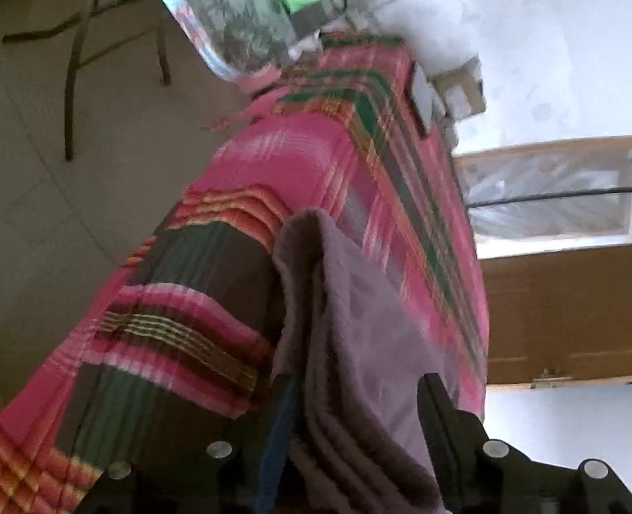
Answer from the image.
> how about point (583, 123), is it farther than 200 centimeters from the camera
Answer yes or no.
No.
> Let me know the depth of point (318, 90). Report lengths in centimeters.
It's 28.8 centimeters away.
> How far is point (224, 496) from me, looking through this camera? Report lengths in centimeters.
6.5 centimeters.
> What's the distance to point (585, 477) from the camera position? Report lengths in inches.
Around 1.9 inches.
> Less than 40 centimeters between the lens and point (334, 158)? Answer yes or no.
Yes.
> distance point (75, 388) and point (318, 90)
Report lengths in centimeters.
Around 28.6 centimeters.
